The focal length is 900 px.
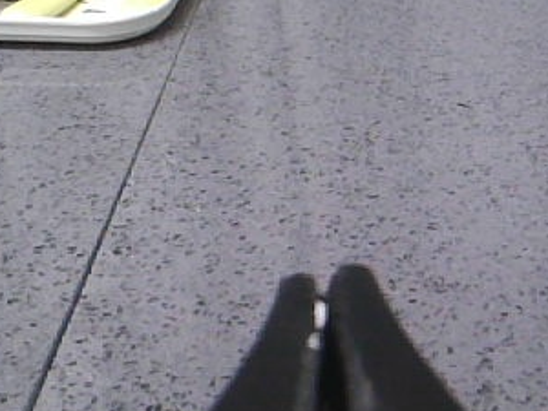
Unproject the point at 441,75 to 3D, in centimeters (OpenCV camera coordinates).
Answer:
(7.2, -5.5, 37.9)

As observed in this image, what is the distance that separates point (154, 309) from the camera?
0.838 feet

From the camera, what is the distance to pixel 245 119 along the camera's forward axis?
0.35 metres

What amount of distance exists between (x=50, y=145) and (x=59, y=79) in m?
0.06

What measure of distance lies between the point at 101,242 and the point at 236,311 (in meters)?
0.06

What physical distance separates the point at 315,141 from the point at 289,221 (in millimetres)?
54

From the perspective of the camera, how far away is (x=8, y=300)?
10.25 inches

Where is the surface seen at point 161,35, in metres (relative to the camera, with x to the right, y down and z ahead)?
(-0.054, -0.081, 0.426)

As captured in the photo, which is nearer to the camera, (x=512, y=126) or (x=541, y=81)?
(x=512, y=126)

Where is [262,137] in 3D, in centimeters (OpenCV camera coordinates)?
(-0.4, -2.5, 33.5)

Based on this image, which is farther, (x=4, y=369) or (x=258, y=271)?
(x=258, y=271)

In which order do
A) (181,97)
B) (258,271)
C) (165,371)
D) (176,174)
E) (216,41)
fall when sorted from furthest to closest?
(216,41), (181,97), (176,174), (258,271), (165,371)

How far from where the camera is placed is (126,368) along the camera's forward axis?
0.24 m

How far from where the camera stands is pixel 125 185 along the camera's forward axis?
312 millimetres

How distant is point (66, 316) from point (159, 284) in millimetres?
27

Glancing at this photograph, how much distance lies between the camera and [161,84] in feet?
1.24

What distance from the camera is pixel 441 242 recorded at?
278 millimetres

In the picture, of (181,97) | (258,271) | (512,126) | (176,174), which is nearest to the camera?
(258,271)

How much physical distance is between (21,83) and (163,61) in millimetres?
61

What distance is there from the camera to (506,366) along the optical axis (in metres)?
0.23

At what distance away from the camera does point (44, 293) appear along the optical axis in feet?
0.86

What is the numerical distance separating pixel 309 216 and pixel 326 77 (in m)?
0.11
